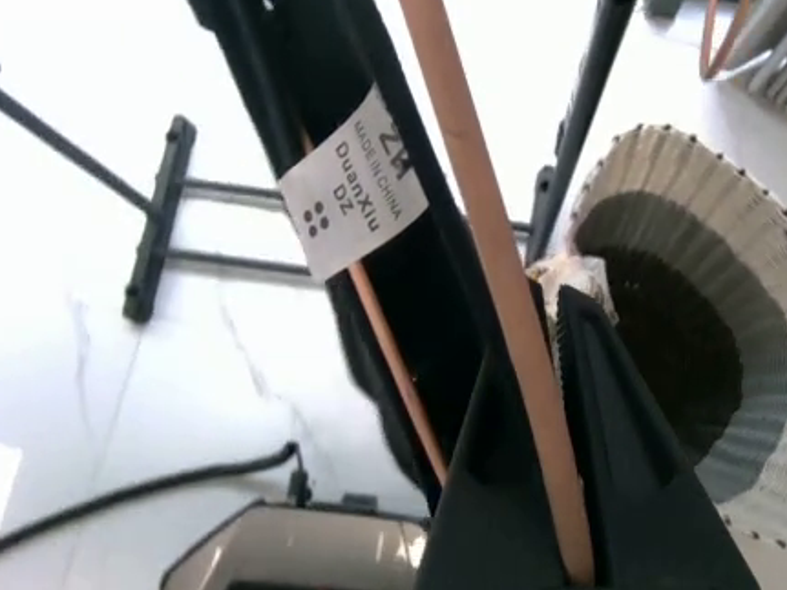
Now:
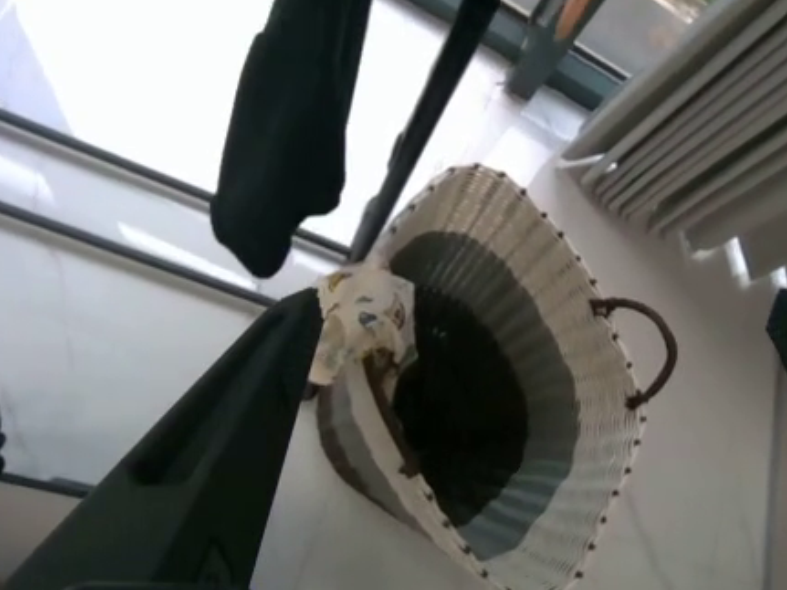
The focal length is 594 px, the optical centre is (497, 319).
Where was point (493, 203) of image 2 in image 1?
[663, 156]
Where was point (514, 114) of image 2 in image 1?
[662, 38]
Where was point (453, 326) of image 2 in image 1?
[645, 276]
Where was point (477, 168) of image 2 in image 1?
[641, 129]
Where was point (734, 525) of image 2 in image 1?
out of view
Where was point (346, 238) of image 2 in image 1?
[525, 215]
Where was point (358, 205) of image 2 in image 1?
[529, 180]
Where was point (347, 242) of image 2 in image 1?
[528, 218]
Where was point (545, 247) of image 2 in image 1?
[726, 187]
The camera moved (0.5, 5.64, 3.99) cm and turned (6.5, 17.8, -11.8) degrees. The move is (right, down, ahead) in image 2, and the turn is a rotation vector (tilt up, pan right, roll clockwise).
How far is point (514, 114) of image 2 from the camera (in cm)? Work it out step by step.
Same point in image 1: (662, 38)
Lens distortion: small
Without the rotation = (662, 38) rotated by (-6.5, -17.8, 11.8) degrees = (514, 145)
Parallax in y = 145 - 114 = 31 px
Pixels from centre = 145 - 319 = -174 px
Depth = (focal length · move down - pixels from centre · move ahead) / parallax = (594 · 5.64 - (-174) · 3.99) / 31 = (3350.16 - (-694.26)) / 31 = 4044.42 / 31 = 130.5 cm
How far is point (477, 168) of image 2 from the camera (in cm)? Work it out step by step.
Same point in image 1: (641, 129)
Lens distortion: small
Without the rotation = (641, 129) rotated by (-6.5, -17.8, 11.8) degrees = (480, 219)
Parallax in y = 219 - 168 = 51 px
Pixels from centre = 219 - 319 = -100 px
Depth = (focal length · move down - pixels from centre · move ahead) / parallax = (594 · 5.64 - (-100) · 3.99) / 51 = (3350.16 - (-399)) / 51 = 3749.16 / 51 = 73.5 cm
